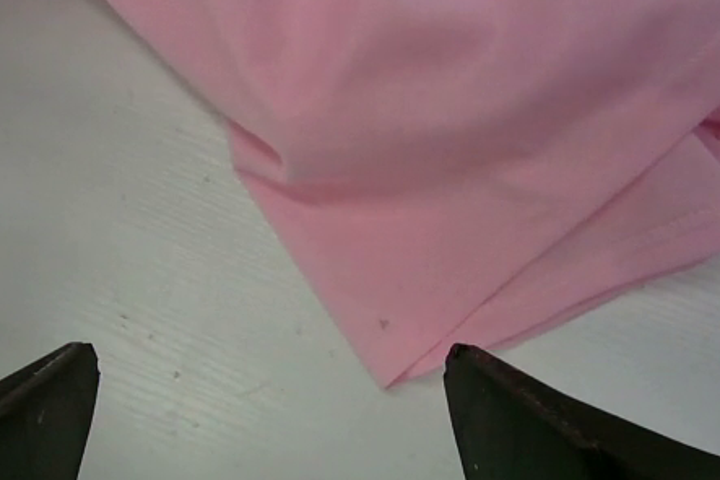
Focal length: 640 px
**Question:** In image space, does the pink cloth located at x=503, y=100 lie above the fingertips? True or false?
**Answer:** true

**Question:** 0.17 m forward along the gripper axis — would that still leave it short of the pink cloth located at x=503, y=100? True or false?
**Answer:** false

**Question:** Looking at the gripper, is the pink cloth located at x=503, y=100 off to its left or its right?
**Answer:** right

